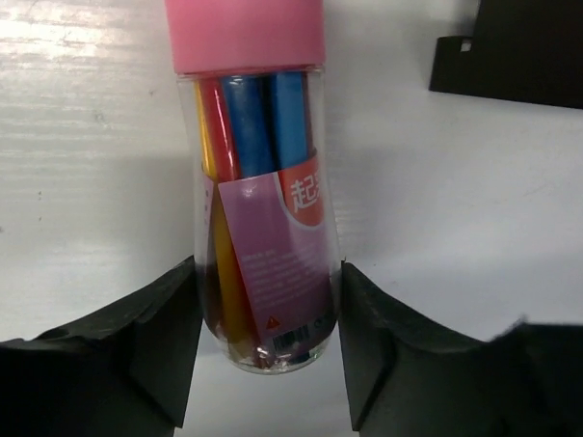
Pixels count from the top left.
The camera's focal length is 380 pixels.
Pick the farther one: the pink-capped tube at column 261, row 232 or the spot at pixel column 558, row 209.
I think the spot at pixel column 558, row 209.
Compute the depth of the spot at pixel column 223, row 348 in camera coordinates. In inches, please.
Approximately 4.8 inches.
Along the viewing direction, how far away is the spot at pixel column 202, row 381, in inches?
It's about 6.7 inches away.
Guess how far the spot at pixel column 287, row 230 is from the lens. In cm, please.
Its depth is about 10.8 centimeters.
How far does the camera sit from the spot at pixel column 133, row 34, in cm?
Maybe 11.5 centimeters.
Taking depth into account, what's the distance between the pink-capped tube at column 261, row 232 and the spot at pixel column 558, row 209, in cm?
roughly 16.6 centimeters
